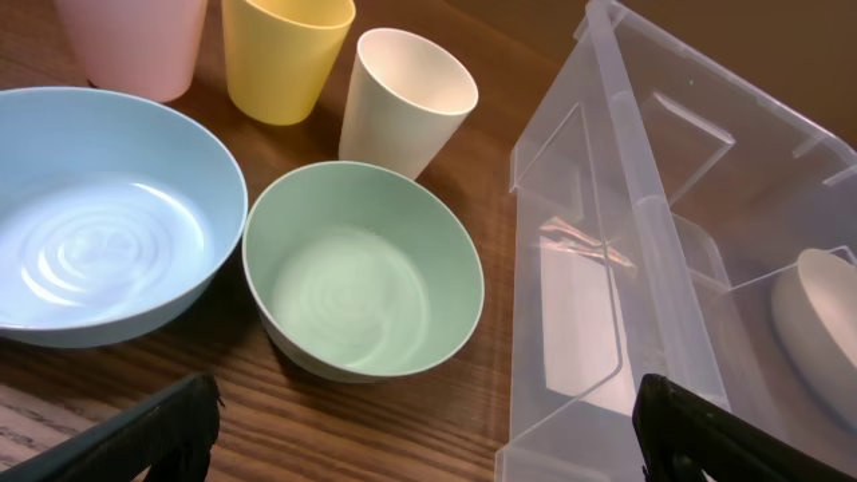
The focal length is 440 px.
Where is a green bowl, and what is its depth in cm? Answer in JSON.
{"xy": [364, 268], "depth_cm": 25.3}
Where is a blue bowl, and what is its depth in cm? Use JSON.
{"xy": [123, 189], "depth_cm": 21.8}
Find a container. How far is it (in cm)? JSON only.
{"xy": [683, 182], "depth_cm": 41.5}
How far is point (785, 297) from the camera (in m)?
0.352
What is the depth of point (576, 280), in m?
0.222
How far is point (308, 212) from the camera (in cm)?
23.6
